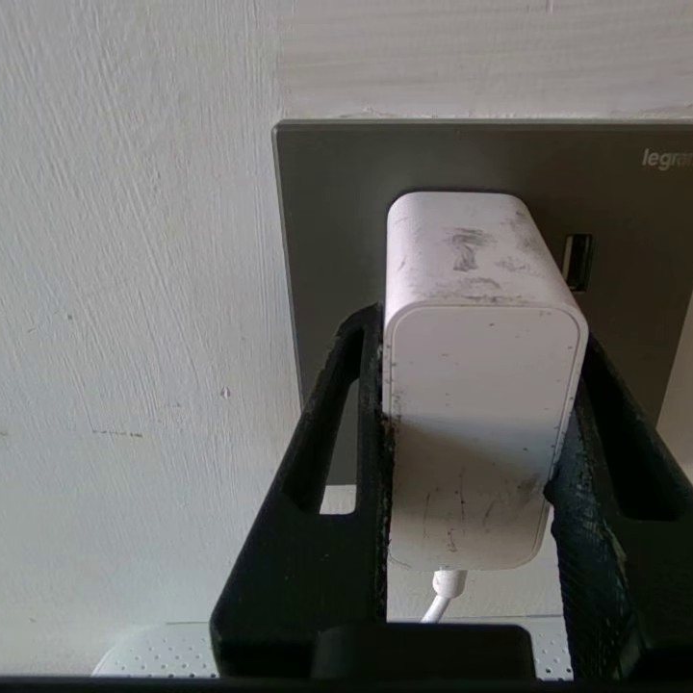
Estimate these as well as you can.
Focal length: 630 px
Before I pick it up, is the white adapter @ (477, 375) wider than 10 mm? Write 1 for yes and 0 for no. 1
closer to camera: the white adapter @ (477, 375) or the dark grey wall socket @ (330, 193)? The white adapter
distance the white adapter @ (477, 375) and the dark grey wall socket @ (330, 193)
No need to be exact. 5 cm
